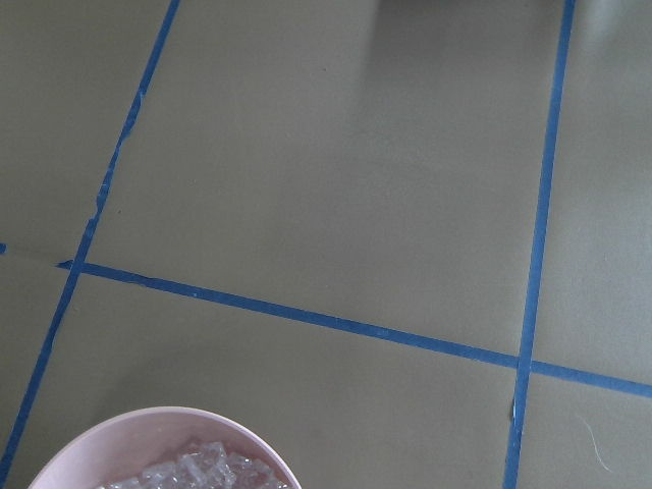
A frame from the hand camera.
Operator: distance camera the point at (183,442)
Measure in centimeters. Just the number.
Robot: 35.3
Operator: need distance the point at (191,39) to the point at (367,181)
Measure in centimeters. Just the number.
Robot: 23.7
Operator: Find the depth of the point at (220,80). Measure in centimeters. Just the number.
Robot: 46.9
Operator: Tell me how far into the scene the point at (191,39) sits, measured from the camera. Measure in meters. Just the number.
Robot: 0.482
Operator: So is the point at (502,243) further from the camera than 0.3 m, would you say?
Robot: Yes
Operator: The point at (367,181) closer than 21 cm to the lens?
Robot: No
